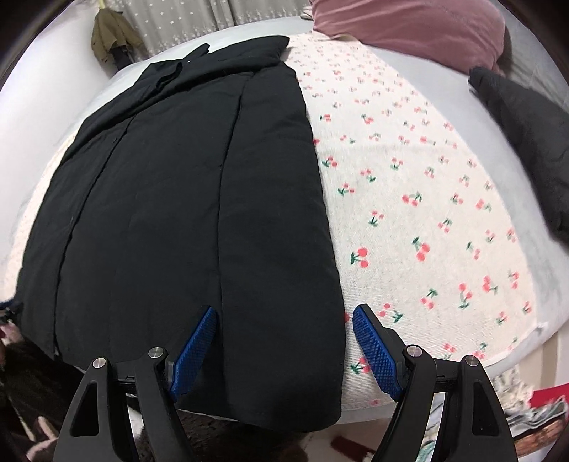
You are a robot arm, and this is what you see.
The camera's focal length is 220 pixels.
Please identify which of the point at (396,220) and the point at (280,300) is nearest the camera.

point at (280,300)

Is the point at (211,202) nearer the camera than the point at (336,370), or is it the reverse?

point at (336,370)

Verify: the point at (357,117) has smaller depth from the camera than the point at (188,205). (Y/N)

N

